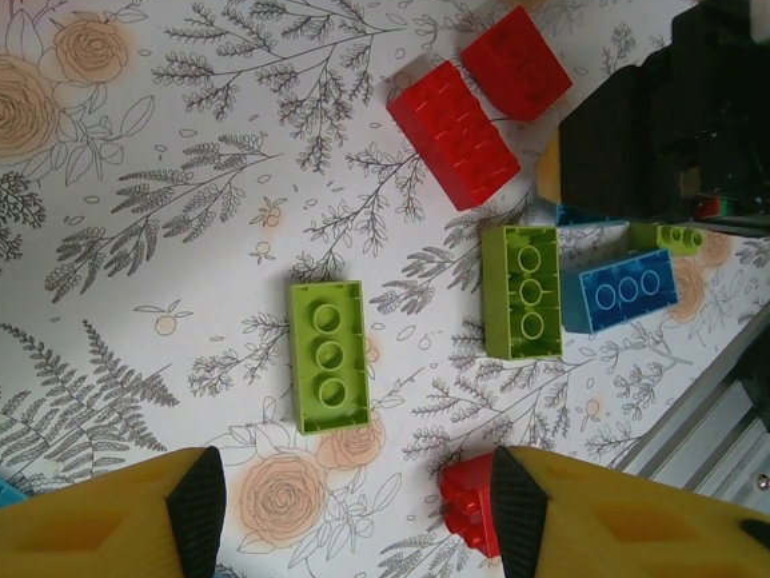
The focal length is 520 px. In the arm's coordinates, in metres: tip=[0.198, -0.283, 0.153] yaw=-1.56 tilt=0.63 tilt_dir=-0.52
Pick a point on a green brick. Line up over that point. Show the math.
Green brick: pixel (328, 357)
Where the gripper would land: (243, 388)
Offset right in the image ~ 0.036 m
Offset up in the image ~ 0.013 m
Image right, in the arm's axes = (cos(yaw), sin(yaw)) = (cos(-1.56), sin(-1.56)) = (0.011, -1.000)
Image up, in the arm's axes = (-sin(yaw), cos(yaw)) = (1.000, 0.011)
Move = offset right * image right + offset up * image up = 0.036 * (0.011, -1.000) + 0.013 * (1.000, 0.011) = (0.013, -0.036) m
Target = tip + move = (0.198, -0.283) + (0.013, -0.036) = (0.211, -0.319) m
Distance to move = sqrt(0.013**2 + (-0.036)**2) = 0.038 m
Lined up before moving (within 0.02 m)? 0.038 >= 0.02, so no
